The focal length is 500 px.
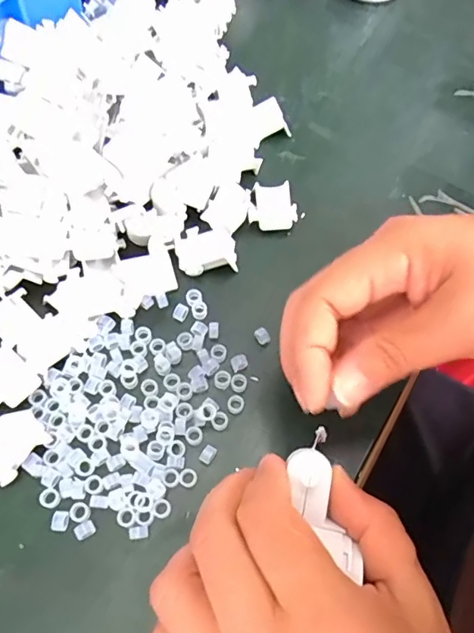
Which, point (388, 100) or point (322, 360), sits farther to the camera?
point (388, 100)

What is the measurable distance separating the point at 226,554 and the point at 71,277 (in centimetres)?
17.4

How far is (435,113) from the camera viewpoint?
0.368m

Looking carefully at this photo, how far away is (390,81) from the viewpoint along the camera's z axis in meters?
0.380

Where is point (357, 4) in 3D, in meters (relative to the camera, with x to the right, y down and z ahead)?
(0.097, -0.249, 0.424)

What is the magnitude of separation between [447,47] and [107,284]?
1.047 feet

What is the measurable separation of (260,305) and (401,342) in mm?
113

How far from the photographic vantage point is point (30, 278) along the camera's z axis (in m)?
0.277

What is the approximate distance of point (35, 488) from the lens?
0.782ft

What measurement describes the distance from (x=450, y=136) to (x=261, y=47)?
15.3 centimetres

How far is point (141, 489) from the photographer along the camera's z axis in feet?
0.782

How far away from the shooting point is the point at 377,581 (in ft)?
0.580

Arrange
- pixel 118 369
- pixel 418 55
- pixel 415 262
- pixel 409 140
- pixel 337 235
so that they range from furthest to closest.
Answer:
pixel 418 55, pixel 409 140, pixel 337 235, pixel 118 369, pixel 415 262

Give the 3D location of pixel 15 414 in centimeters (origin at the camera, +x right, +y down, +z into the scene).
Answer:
(-11.1, 5.0, 25.2)

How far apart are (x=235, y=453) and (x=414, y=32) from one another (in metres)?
0.352

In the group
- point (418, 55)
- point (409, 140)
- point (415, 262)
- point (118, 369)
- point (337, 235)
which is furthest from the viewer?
point (418, 55)

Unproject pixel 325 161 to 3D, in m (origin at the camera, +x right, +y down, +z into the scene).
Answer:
(0.060, -0.102, 0.344)

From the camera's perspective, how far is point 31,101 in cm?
30.1

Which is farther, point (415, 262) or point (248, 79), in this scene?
point (248, 79)

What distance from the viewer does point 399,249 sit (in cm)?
20.1

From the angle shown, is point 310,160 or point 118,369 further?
point 310,160

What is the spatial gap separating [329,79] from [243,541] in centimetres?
33.0

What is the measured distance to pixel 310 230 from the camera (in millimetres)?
321
